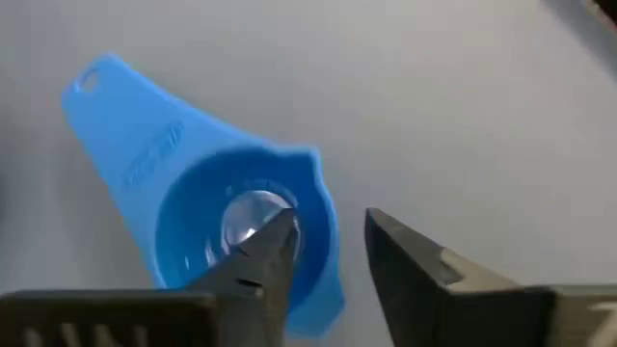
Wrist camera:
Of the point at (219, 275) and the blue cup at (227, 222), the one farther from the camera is the blue cup at (227, 222).
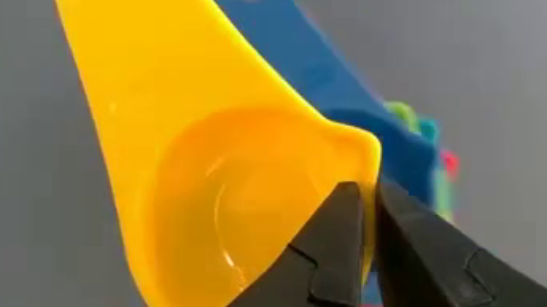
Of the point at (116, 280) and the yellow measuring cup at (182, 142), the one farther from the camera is the point at (116, 280).
